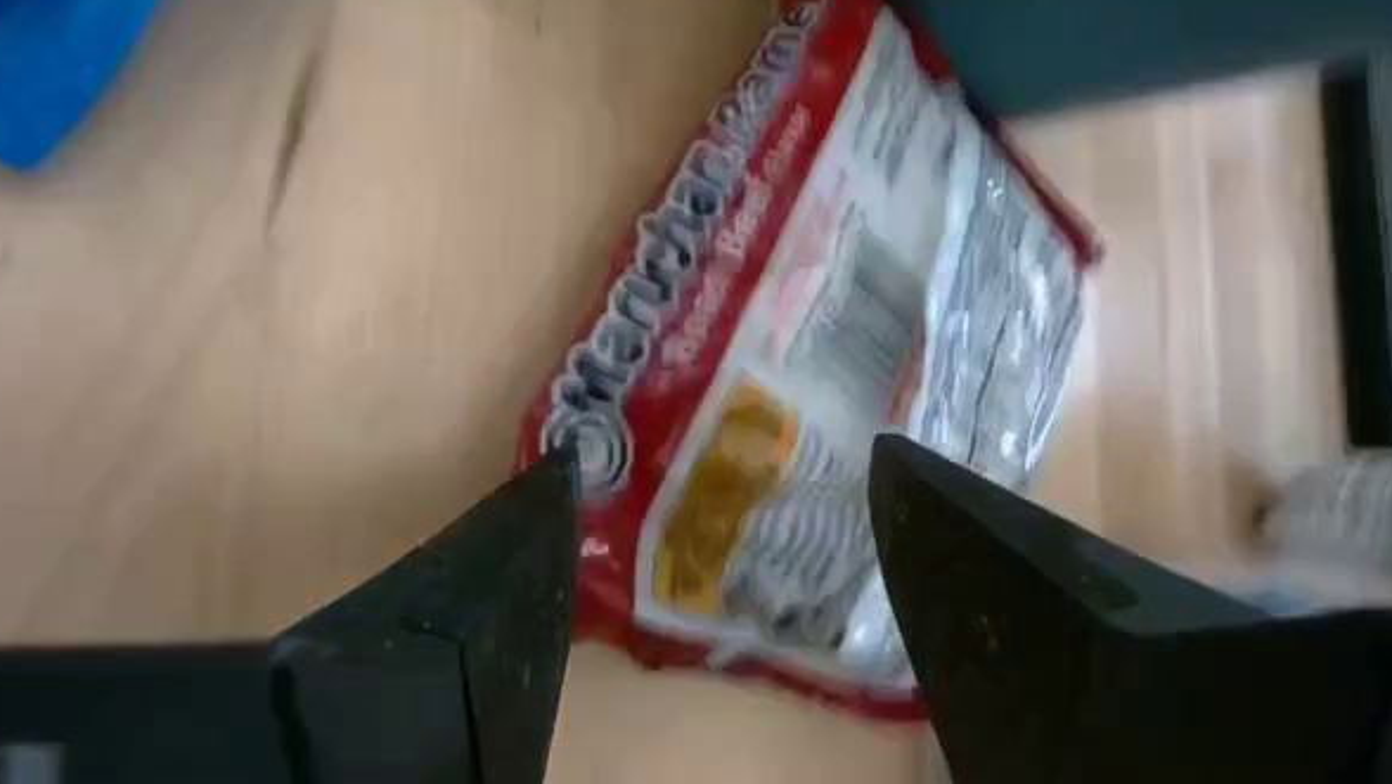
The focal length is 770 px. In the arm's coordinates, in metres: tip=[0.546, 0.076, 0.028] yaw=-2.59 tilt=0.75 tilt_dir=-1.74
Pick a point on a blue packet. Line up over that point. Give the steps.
Blue packet: pixel (31, 27)
Spot straight below the gripper: (667, 491)
Offset right in the image ≈ -0.087 m
Offset up in the image ≈ 0.055 m
Image right, in the arm's axes = (cos(yaw), sin(yaw)) = (cos(-2.59), sin(-2.59)) = (-0.852, -0.524)
Image up, in the arm's axes = (-sin(yaw), cos(yaw)) = (0.524, -0.852)
Move = offset right × image right + offset up × image up = -0.087 × (-0.852, -0.524) + 0.055 × (0.524, -0.852) = (0.103, -0.001) m
New position = tip + move = (0.546, 0.076) + (0.103, -0.001) = (0.649, 0.075) m
Distance to move = √(0.103² + (-0.001)²) = 0.103 m
Lined up before moving (within 0.02 m)? 0.103 ≥ 0.02, so no
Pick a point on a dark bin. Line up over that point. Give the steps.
Dark bin: pixel (1120, 17)
Spot straight below the gripper: (667, 491)
Offset right in the image ≈ 0.082 m
Offset up in the image ≈ 0.092 m
Image right, in the arm's axes = (cos(yaw), sin(yaw)) = (cos(-2.59), sin(-2.59)) = (-0.852, -0.524)
Image up, in the arm's axes = (-sin(yaw), cos(yaw)) = (0.524, -0.852)
Move = offset right × image right + offset up × image up = 0.082 × (-0.852, -0.524) + 0.092 × (0.524, -0.852) = (-0.022, -0.121) m
New position = tip + move = (0.546, 0.076) + (-0.022, -0.121) = (0.524, -0.045) m
Distance to move = √((-0.022)² + (-0.121)²) = 0.123 m
Lined up before moving (within 0.02 m)? 0.123 ≥ 0.02, so no
